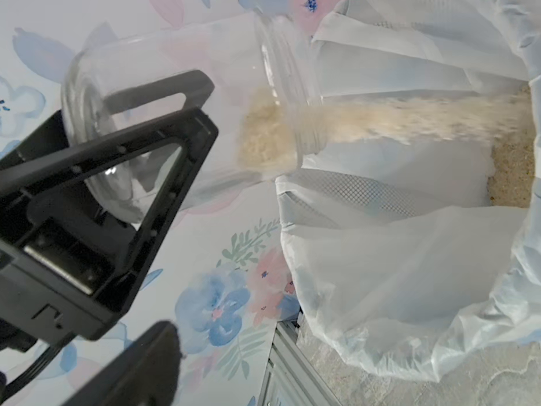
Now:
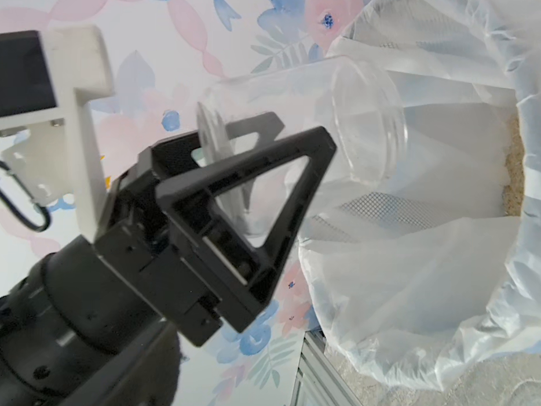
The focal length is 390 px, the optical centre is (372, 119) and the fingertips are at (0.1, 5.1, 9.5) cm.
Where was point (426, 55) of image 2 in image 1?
[420, 36]
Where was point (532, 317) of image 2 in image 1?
[540, 305]
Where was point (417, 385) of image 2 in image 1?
[408, 376]
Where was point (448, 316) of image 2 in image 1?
[436, 305]
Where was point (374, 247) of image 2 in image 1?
[359, 234]
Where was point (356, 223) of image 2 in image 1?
[340, 208]
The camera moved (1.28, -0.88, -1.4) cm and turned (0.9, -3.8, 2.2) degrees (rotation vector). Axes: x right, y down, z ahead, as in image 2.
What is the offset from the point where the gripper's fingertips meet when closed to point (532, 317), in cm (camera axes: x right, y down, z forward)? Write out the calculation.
In image 1: (540, 305)
Lens distortion: small
With the camera's turn undone = (540, 305) rotated by (-0.9, 3.8, -2.2) degrees = (581, 311)
Parallax in x = 581 − 532 = 49 px
Pixels from centre = 581 − 372 = 209 px
Depth = (focal length × move right − pixels from centre × move ahead) / parallax = (390 × 1.28 − 209 × (-1.4)) / 49 = (499.2 − (-292.6)) / 49 = 791.8 / 49 = 16.2 cm
Right of the camera ≈ 6.6 cm
Down from the camera ≈ 7.7 cm
Offset = (right, down, depth) − fingertips = (6.6, 7.7, 16.2) − (0.1, 5.1, 9.5) = (6.5, 2.6, 6.7) cm
Would the fingertips close on that exact spot? no
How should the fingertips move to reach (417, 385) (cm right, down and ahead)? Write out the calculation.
In image 1: (408, 376)
Lens distortion: small
With the camera's turn undone = (408, 376) rotated by (-0.9, 3.8, -2.2) degrees = (445, 385)
Parallax in x = 445 − 417 = 28 px
Pixels from centre = 445 − 372 = 73 px
Depth = (focal length × move right − pixels from centre × move ahead) / parallax = (390 × 1.28 − 73 × (-1.4)) / 28 = (499.2 − (-102.2)) / 28 = 601.4 / 28 = 21.5 cm
Right of the camera ≈ 2.5 cm
Down from the camera ≈ 13.7 cm
Offset = (right, down, depth) − fingertips = (2.5, 13.7, 21.5) − (0.1, 5.1, 9.5) = (2.4, 8.6, 12.0) cm
Would the fingertips close on that exact spot? no
